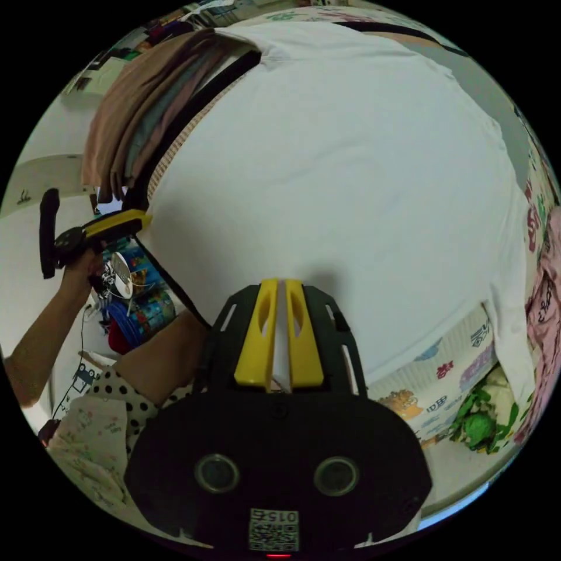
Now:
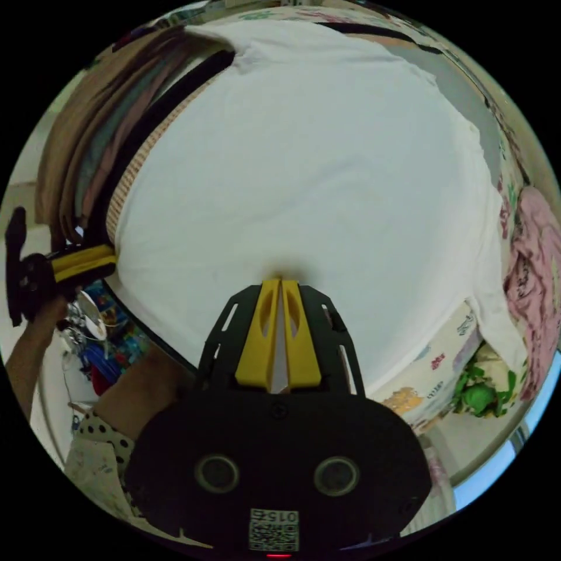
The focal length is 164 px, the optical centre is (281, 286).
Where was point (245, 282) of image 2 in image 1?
[258, 238]
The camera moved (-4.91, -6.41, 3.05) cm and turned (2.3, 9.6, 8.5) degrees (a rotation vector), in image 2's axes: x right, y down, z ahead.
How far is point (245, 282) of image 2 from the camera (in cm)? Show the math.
In image 1: (258, 238)
Lens distortion: small
With the camera's turn undone = (258, 238) rotated by (-2.3, -9.6, -8.5) degrees = (223, 249)
Parallax in y = 249 - 282 = -33 px
Pixels from centre = 249 - 286 = -37 px
Depth = (focal length * move down - pixels from centre * move ahead) / parallax = (164 * (-6.41) - (-37) * 3.05) / (-33) = (-1051.24 - (-112.85)) / (-33) = -938.39 / (-33) = 28.4 cm
